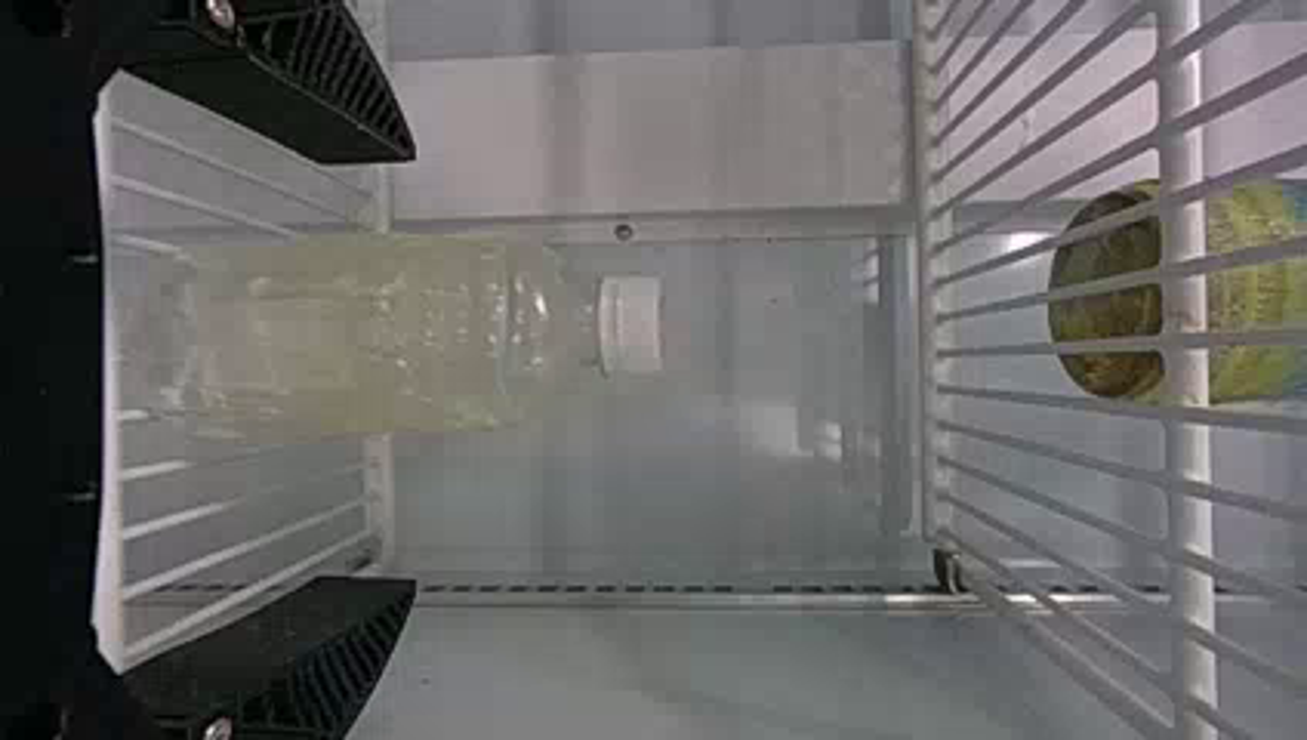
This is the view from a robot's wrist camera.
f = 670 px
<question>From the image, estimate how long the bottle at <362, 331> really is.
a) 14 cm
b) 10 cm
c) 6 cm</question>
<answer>a</answer>
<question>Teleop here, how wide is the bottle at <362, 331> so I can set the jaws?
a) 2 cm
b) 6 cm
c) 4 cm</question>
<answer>b</answer>
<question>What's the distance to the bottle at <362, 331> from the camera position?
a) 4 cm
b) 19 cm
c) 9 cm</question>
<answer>b</answer>
